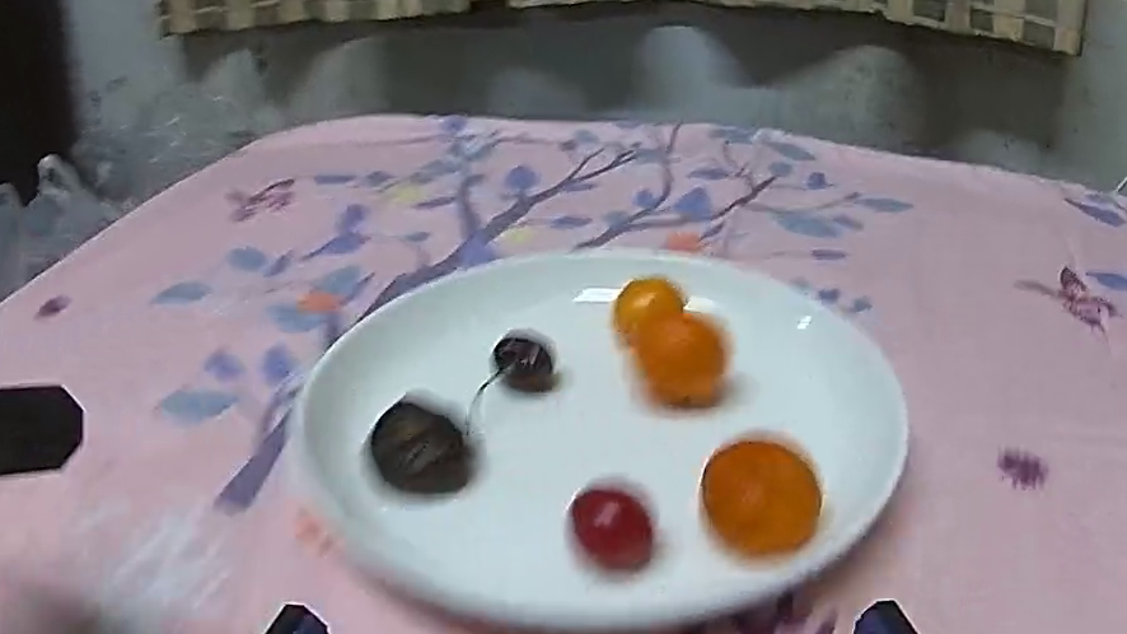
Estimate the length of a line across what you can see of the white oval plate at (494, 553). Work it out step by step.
Physical size: about 24.3 cm
Opposite edges: (290, 441), (907, 441)
Apparent size = 907 - 290 = 617 px
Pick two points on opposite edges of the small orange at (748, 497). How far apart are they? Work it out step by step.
Physical size: about 4.3 cm
Opposite edges: (701, 497), (822, 497)
Apparent size = 822 - 701 = 121 px
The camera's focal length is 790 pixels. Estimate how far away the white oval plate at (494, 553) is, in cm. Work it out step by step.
Depth = focal length * physical size / apparent size = 790 * 24.3 / 617 = 31.1 cm
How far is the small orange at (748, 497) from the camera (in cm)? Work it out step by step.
Depth = focal length * physical size / apparent size = 790 * 4.3 / 121 = 28.1 cm
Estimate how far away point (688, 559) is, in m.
0.281
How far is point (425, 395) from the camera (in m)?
0.366
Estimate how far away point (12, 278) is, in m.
1.031
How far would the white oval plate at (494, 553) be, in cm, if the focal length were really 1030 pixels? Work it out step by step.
Depth = focal length * physical size / apparent size = 1030 * 24.3 / 617 = 40.6 cm
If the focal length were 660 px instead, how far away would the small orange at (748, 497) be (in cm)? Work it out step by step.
Depth = focal length * physical size / apparent size = 660 * 4.3 / 121 = 23.5 cm
